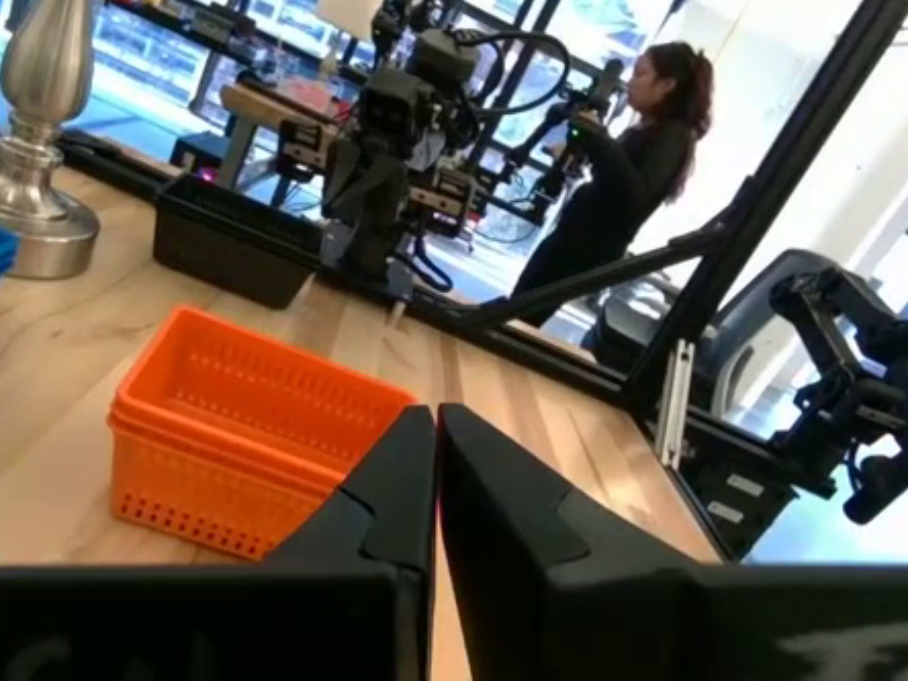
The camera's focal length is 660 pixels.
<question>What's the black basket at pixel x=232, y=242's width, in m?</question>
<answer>about 0.145 m</answer>
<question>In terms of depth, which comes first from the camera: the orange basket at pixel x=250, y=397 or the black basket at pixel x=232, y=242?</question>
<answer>the orange basket</answer>
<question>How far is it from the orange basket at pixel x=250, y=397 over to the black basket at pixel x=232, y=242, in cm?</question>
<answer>about 25.2 cm</answer>
